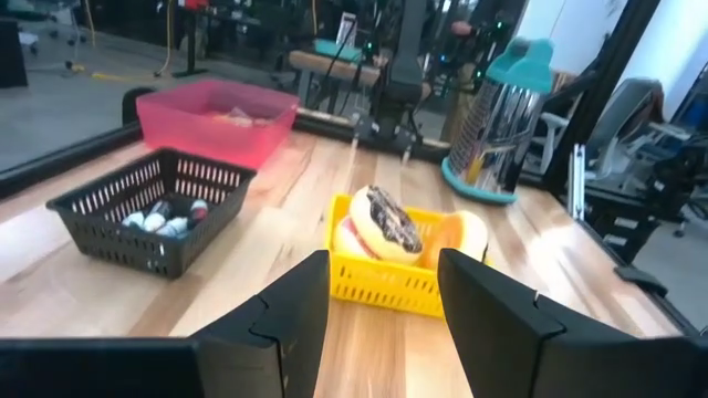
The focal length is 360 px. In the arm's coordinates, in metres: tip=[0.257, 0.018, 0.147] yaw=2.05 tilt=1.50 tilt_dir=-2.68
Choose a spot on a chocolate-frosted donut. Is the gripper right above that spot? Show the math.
Chocolate-frosted donut: at (381, 221)
Spot straight below the gripper: below the picture
Error right in the picture ≈ 0.026 m
Error up in the picture ≈ 0.178 m
Picture right, in the arm's axes = (cos(yaw), sin(yaw)) = (cos(2.05), sin(2.05)) = (-0.461, 0.887)
Picture up, in the arm's axes = (-sin(yaw), cos(yaw)) = (-0.887, -0.461)
Move = error right · picture right + error up · picture up = 0.026 · (-0.461, 0.887) + 0.178 · (-0.887, -0.461) = (-0.170, -0.059) m
Target = tip + move = (0.257, 0.018) + (-0.170, -0.059) = (0.087, -0.041) m
Distance to move = √((-0.170)² + (-0.059)²) = 0.180 m
Lined up (within 0.02 m)? 0.180 ≥ 0.02, so no
